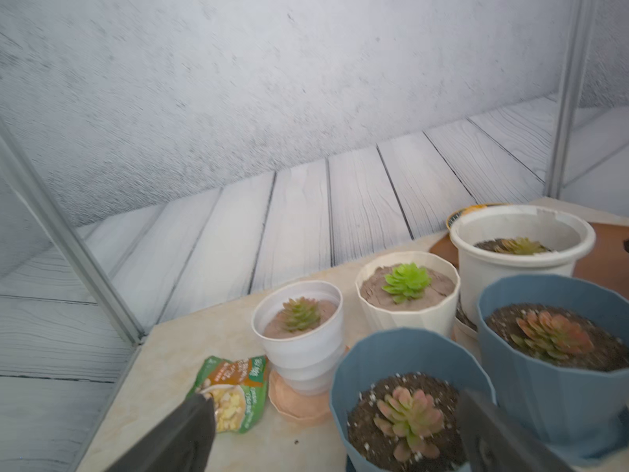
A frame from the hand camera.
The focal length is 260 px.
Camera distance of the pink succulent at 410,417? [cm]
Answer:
Looks like 22.7 centimeters.
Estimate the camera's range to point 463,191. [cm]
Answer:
Roughly 71.0 centimeters.
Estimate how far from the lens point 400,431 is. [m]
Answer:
I'd estimate 0.222 meters.
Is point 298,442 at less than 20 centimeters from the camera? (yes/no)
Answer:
no
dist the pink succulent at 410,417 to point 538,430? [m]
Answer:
Approximately 0.143 meters.
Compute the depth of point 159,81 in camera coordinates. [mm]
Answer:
Somewhere near 517 millimeters.
